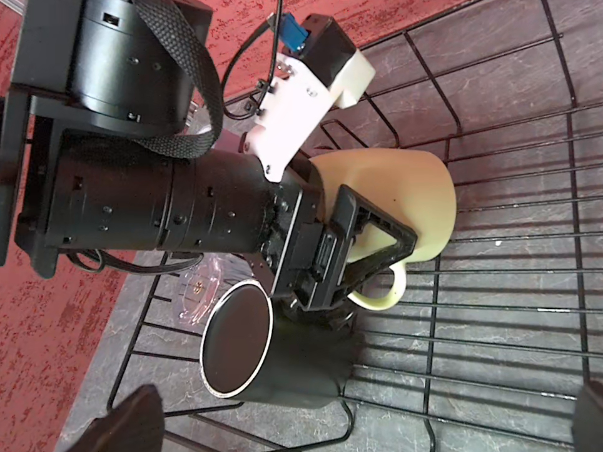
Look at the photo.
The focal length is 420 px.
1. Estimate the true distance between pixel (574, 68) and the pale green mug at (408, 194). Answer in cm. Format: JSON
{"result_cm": 22.1}
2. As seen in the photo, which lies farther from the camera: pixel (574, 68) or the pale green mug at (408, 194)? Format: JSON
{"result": "pixel (574, 68)"}
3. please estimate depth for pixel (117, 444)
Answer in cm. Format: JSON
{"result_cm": 9.1}
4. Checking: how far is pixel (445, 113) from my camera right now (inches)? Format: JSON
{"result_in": 17.0}
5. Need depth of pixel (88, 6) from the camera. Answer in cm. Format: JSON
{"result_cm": 17.6}
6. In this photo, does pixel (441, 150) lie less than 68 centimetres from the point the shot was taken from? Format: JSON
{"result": true}
